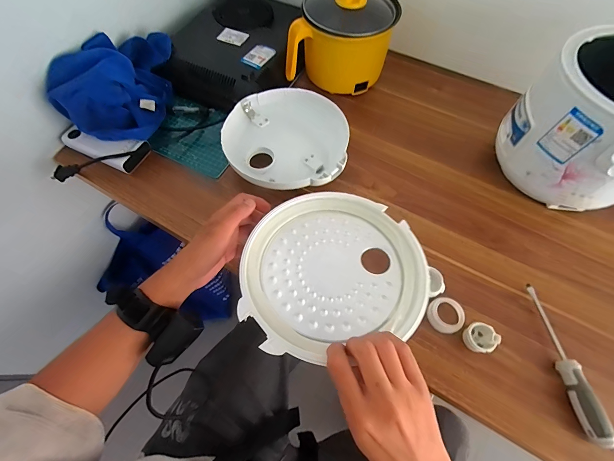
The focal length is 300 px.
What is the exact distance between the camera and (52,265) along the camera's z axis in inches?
28.53

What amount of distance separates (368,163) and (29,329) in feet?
3.127

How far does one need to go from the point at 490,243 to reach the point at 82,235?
2.851ft

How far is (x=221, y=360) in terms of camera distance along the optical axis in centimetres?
57.1

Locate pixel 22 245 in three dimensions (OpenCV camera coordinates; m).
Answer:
(-0.614, 0.032, 0.632)

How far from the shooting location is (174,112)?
58.3 cm

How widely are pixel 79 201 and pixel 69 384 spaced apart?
470 mm

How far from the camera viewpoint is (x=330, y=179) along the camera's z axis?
45.7cm

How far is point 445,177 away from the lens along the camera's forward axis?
0.546 m

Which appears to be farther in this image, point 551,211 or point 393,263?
point 551,211

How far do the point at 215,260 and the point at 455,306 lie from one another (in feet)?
1.050

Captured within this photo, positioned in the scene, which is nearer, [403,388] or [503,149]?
[403,388]

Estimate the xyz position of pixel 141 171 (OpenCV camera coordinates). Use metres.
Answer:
(-0.305, -0.108, 0.546)

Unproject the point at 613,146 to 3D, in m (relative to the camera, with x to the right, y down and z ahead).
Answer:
(0.366, -0.100, 0.377)

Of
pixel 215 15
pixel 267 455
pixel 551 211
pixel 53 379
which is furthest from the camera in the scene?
pixel 215 15

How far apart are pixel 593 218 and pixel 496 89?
312 millimetres

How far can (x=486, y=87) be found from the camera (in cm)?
64.7

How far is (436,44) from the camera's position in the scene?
0.668 meters

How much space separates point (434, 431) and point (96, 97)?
0.638m

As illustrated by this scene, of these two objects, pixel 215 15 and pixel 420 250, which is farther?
pixel 215 15

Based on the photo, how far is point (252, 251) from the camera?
34.8 centimetres

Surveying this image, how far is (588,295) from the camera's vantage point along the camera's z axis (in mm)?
445

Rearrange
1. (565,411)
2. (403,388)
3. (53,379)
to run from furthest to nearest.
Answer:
1. (565,411)
2. (53,379)
3. (403,388)
